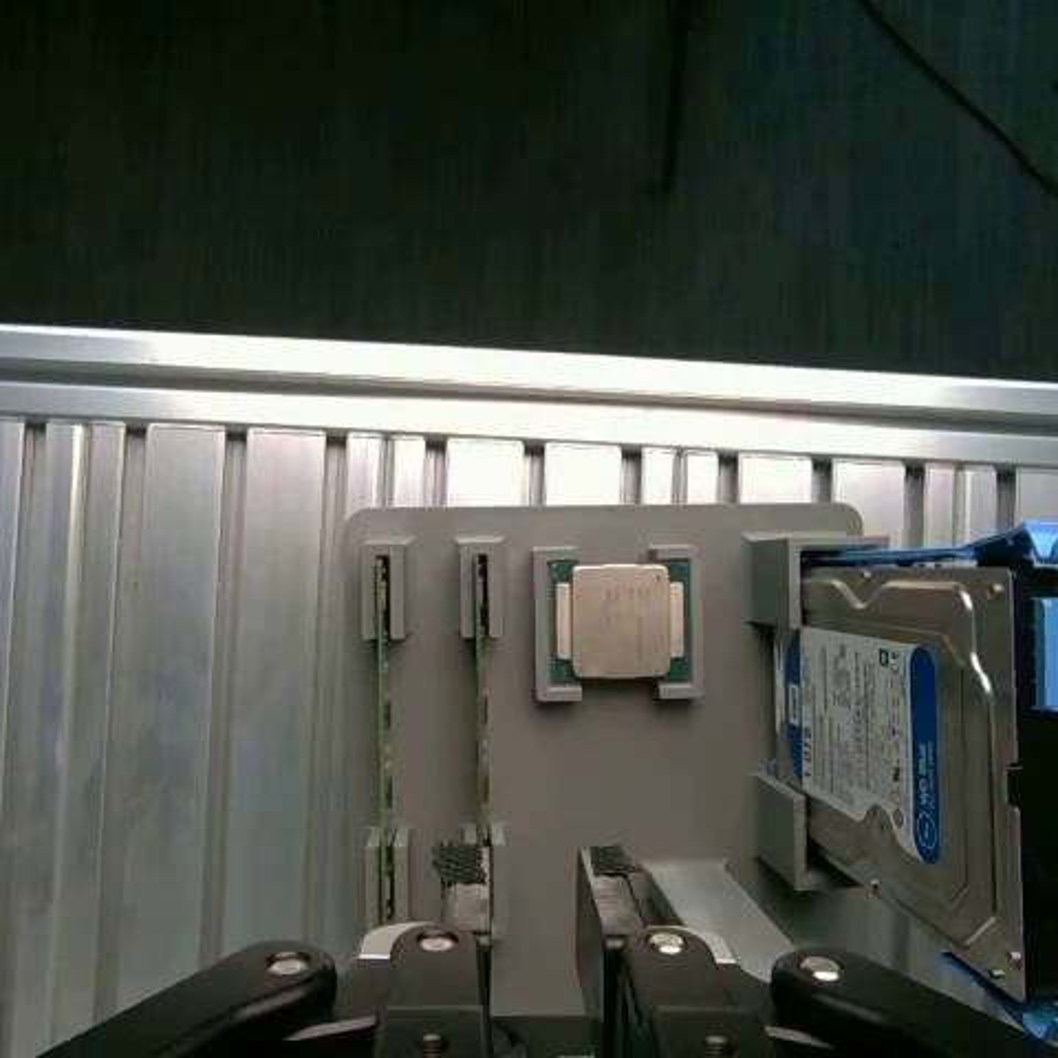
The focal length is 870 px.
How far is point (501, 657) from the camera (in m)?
0.340
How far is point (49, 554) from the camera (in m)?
0.342
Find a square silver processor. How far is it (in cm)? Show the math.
Location: (622, 616)
Edges: (560, 621), (682, 621)
Size in pixels = 682 - 560 = 122 px
Real size ~ 4.7 cm
Distance = focal length * real size / size in pixels = 870 * 4.7 / 122 = 33.5 cm
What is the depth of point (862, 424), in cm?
36.3
